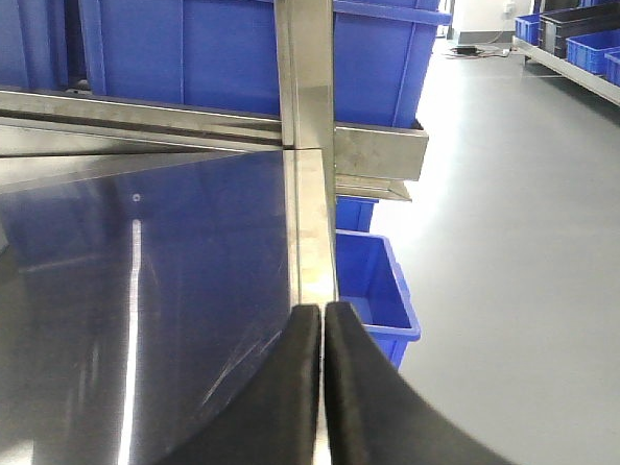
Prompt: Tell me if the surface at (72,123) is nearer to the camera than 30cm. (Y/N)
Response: N

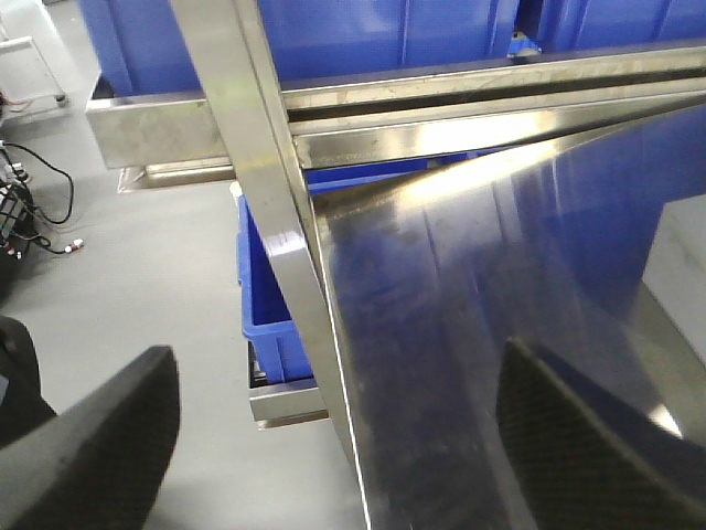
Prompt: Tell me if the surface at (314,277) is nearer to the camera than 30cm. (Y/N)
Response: N

